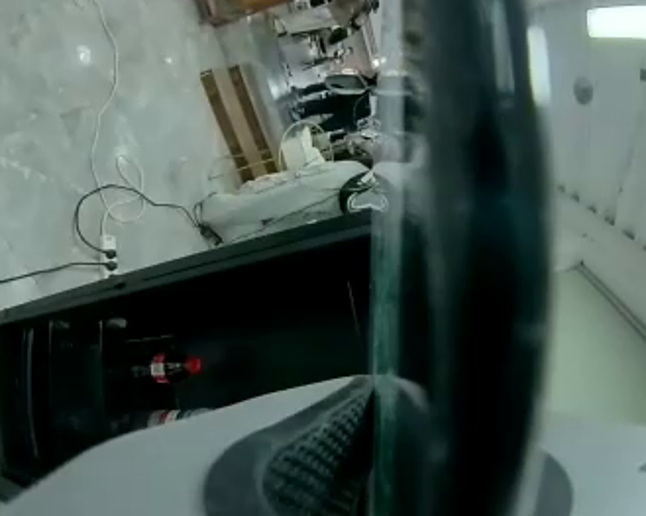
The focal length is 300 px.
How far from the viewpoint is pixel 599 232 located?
6.075ft

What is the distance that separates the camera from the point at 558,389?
4.723ft

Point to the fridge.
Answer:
(191,348)

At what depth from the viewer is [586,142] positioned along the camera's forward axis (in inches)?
72.49

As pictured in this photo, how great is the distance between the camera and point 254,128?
7.697 feet

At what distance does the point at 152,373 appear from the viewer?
1.720ft

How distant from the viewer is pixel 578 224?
80.77 inches

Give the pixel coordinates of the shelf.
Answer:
(268,312)

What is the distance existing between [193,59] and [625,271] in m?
3.461

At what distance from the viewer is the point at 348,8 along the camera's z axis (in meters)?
2.795

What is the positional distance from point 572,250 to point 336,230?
2.616m

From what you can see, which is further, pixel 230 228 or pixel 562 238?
pixel 562 238

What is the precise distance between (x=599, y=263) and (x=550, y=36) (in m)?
2.085

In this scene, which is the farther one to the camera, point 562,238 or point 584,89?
point 562,238

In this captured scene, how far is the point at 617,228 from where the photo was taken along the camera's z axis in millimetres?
1749

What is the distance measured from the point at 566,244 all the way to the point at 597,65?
1.497 meters

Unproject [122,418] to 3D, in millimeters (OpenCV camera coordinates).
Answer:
(-432, 343, 548)

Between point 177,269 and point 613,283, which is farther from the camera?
point 613,283

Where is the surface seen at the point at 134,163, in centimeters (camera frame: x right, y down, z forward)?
(-83.5, -39.5, 117.5)
